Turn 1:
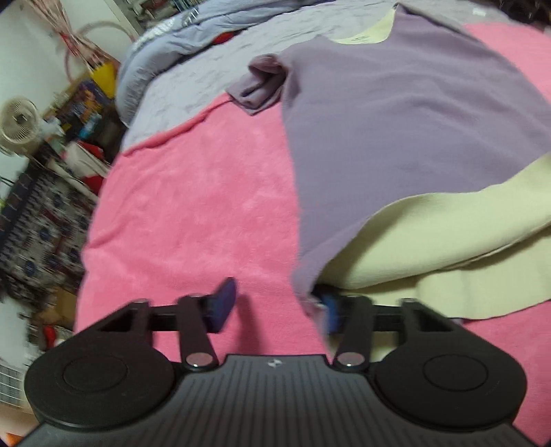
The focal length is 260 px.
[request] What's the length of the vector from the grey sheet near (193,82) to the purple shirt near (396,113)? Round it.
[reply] 48 cm
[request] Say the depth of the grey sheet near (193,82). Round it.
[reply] 51 cm
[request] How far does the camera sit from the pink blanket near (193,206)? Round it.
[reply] 25 cm
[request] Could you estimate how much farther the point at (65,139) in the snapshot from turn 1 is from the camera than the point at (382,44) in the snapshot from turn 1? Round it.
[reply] 78 cm
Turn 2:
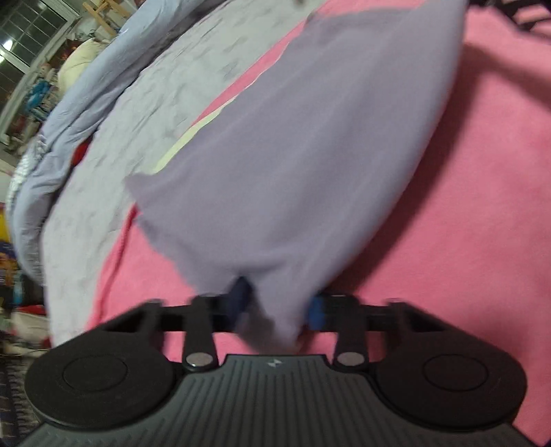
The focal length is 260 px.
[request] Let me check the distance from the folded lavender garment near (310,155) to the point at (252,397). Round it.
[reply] 14 cm
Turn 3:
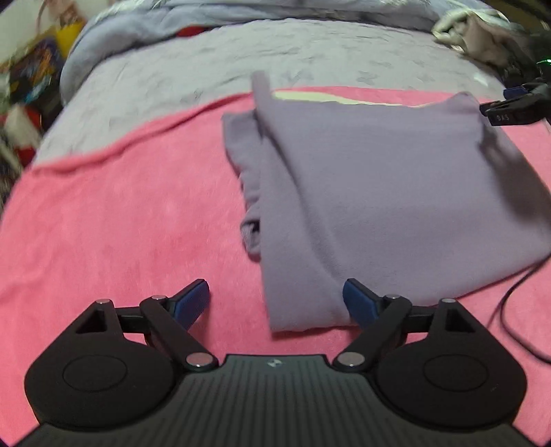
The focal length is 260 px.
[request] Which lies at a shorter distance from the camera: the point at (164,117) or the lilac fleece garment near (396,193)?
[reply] The lilac fleece garment near (396,193)
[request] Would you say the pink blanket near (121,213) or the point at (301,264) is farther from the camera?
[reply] The pink blanket near (121,213)
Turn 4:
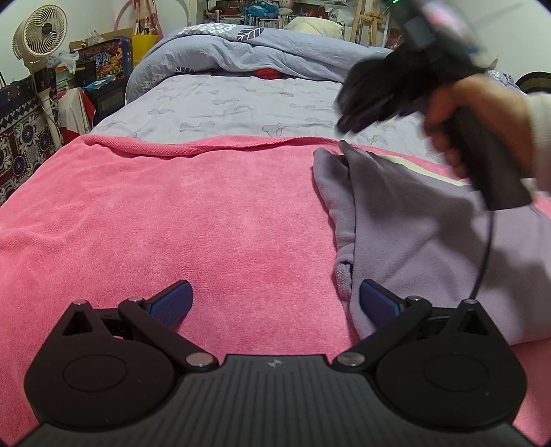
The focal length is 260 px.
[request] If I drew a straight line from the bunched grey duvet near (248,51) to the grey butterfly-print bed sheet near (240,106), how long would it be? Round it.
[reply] 37 cm
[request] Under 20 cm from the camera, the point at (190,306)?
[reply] Yes
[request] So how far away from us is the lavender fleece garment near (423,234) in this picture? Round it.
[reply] 17 cm
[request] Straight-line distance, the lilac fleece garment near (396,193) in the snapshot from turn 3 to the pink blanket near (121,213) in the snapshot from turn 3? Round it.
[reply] 23 cm
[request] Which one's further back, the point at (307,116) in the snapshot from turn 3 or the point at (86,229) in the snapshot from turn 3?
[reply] The point at (307,116) in the snapshot from turn 3
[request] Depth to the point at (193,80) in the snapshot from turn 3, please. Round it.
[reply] 35 cm
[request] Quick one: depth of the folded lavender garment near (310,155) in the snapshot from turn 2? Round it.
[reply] 15 cm
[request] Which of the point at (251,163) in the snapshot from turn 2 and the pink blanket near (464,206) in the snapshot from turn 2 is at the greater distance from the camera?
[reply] The point at (251,163) in the snapshot from turn 2
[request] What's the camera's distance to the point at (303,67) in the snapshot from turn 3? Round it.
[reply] 37 cm
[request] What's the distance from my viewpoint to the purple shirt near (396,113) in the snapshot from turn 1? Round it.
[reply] 20 cm
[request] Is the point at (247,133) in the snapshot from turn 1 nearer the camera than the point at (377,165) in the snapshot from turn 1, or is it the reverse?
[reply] The point at (377,165) in the snapshot from turn 1
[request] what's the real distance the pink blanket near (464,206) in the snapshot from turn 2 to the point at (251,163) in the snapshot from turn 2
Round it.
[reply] 15 cm
